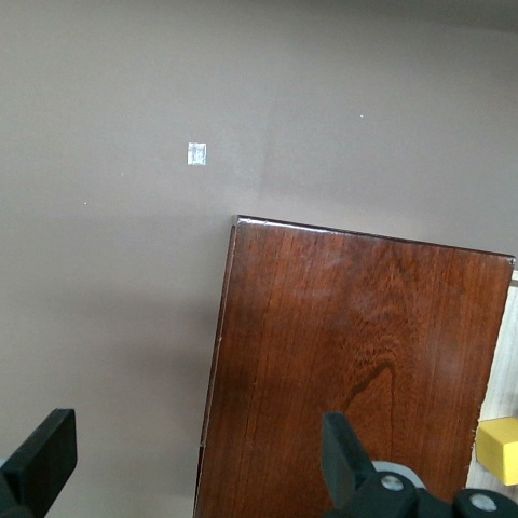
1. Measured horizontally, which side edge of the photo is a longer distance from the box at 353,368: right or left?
left
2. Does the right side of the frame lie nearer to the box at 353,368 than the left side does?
yes
